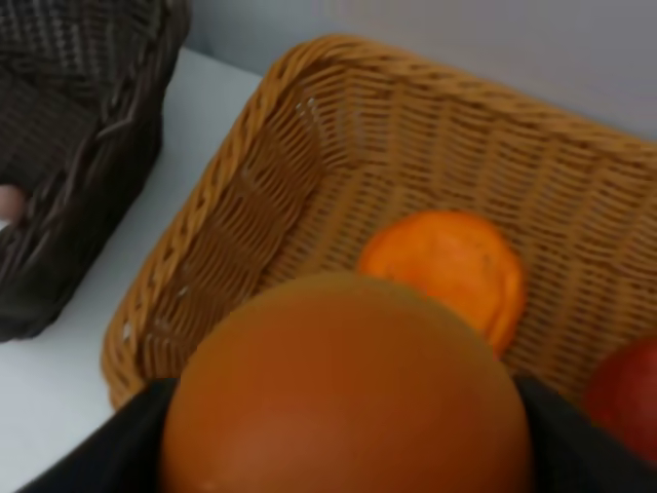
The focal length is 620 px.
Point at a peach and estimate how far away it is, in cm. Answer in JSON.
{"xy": [344, 394], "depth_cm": 8.4}
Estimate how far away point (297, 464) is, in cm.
8.0
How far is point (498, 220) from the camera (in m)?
0.327
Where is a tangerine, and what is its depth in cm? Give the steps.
Position in the image: (447, 267)
Edges: (390, 226), (522, 306)
Span in the image = √((522 − 390)² + (306 − 226)²) = 154 px
Actual span ≈ 6.4 cm
Distance = focal length × actual span / span in the image = 620 × 6.4 / 154 = 25.8 cm
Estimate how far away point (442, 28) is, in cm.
28.2
